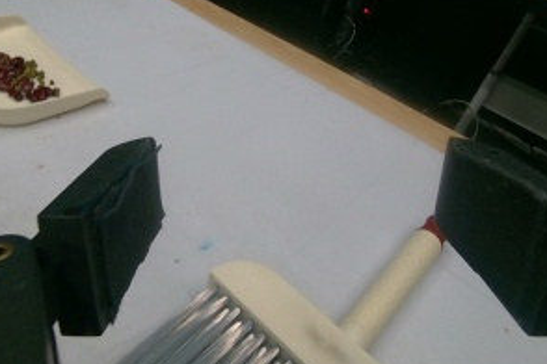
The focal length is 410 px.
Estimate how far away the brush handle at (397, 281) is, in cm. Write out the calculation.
Actual size: about 2.0 cm
Opposite edges: (384, 271), (410, 292)
Size in pixels = sqrt((410 - 384)^2 + (292 - 271)^2) = 33 px
Depth = focal length * actual size / size in pixels = 410 * 2.0 / 33 = 24.8 cm
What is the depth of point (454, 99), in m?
1.676
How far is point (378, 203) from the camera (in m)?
0.343
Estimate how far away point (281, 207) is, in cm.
31.6
